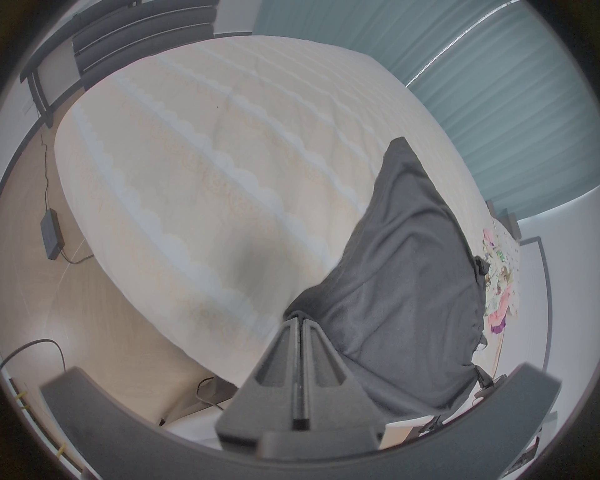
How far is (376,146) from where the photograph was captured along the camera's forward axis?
22.4 centimetres

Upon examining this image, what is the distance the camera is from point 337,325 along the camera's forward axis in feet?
0.406

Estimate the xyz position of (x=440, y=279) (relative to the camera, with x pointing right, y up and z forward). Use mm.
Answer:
(219, -60, 198)

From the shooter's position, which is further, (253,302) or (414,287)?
(414,287)

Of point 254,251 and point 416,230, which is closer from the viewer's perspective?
point 254,251

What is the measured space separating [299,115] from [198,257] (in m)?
0.196

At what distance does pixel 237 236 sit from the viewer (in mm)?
117

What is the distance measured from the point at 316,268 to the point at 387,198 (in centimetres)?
13.4

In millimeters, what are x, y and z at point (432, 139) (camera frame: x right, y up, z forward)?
(491, 369, 429)

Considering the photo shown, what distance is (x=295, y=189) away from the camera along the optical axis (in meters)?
0.145

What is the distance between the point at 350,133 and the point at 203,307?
27.1 centimetres

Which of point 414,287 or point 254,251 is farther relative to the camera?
point 414,287

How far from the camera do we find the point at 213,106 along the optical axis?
131mm

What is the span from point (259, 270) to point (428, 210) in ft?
0.923

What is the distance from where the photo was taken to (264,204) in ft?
0.426

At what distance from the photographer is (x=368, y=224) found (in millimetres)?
161

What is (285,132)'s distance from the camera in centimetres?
15.7

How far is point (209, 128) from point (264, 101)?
0.083 m

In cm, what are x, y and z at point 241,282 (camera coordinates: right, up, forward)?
(-4.2, -3.0, 11.2)

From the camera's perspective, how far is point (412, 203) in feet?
0.661

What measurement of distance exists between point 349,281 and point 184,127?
0.209m

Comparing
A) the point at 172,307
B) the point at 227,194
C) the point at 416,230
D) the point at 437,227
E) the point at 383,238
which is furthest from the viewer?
the point at 437,227

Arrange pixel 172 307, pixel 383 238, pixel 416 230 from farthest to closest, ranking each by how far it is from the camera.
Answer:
pixel 416 230, pixel 383 238, pixel 172 307
